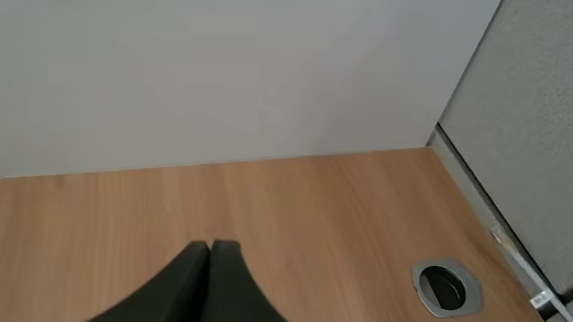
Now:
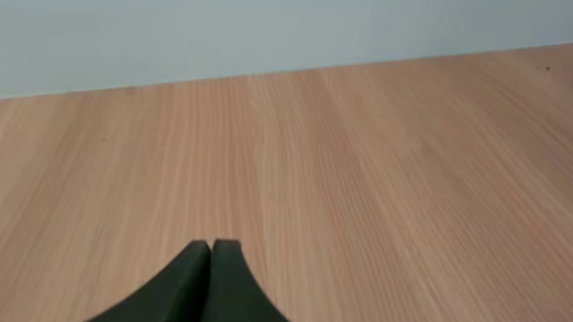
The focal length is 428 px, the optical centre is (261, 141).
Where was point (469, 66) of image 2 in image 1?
[336, 166]
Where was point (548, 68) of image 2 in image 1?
[390, 174]
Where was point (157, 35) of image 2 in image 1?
[85, 139]
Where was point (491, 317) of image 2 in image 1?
out of view
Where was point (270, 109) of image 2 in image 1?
[178, 209]
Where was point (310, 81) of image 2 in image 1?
[213, 177]
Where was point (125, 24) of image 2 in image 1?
[57, 132]
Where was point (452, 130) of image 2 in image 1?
[309, 241]
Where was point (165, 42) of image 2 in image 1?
[92, 144]
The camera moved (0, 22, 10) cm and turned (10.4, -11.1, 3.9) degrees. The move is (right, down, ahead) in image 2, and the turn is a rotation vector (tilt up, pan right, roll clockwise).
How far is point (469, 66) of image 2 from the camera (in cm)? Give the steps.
Same point in image 1: (336, 166)
Lens distortion: small
Without the rotation = (336, 166) rotated by (-10.4, 11.1, -3.9) degrees = (434, 241)
Disparity in y = 241 - 66 = 175 px
Pixels from centre = 241 - 141 = 100 px
Depth = (focal length * move down - pixels from centre * move ahead) / disparity = (428 * 22 - 100 * 10) / 175 = (9416 - 1000) / 175 = 8416 / 175 = 48.1 cm
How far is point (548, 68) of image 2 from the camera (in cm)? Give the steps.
Same point in image 1: (390, 174)
Lens distortion: small
Without the rotation = (390, 174) rotated by (-10.4, 11.1, -3.9) degrees = (498, 248)
Disparity in y = 248 - 68 = 180 px
Pixels from centre = 248 - 141 = 107 px
Depth = (focal length * move down - pixels from centre * move ahead) / disparity = (428 * 22 - 107 * 10) / 180 = (9416 - 1070) / 180 = 8346 / 180 = 46.4 cm
